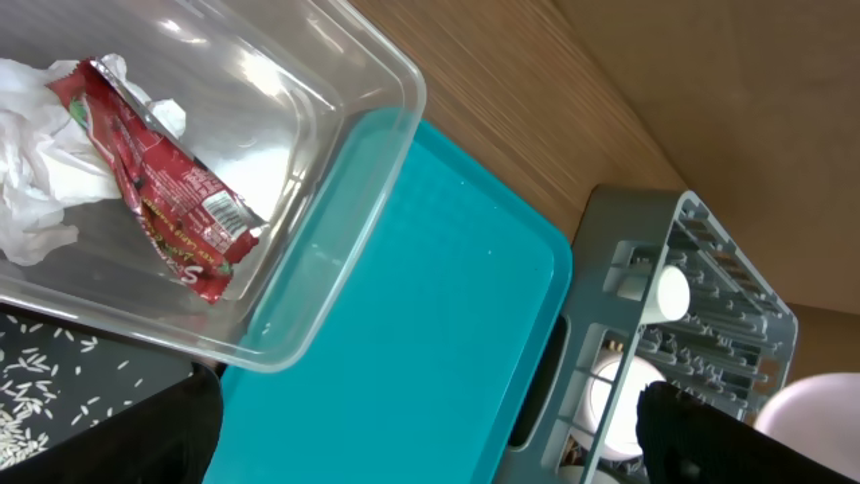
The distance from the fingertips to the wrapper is 21.8 cm.
